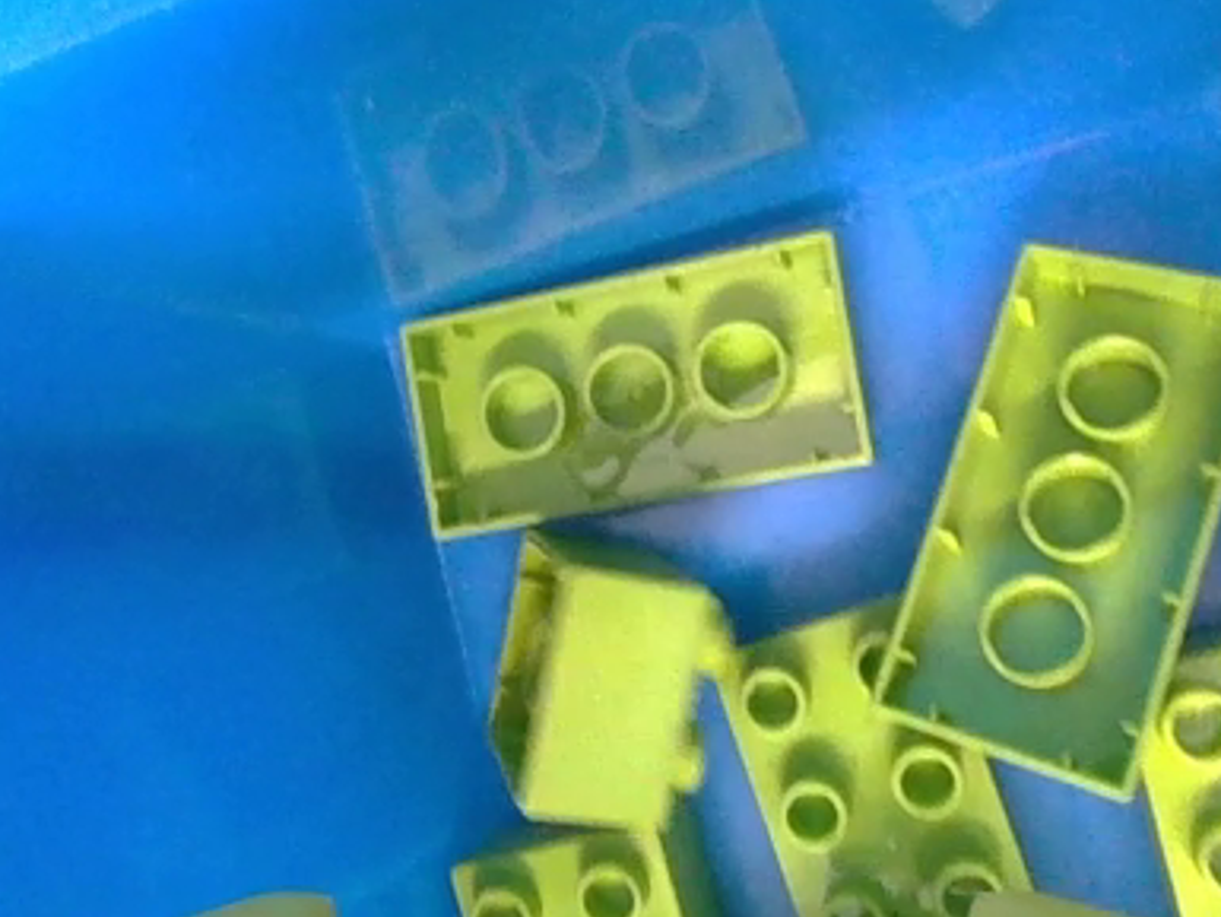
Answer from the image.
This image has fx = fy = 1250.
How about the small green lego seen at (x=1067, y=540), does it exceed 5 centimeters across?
no
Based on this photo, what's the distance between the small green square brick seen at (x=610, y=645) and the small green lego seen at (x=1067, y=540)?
5.7 centimeters
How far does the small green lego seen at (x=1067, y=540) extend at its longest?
6.2 centimeters
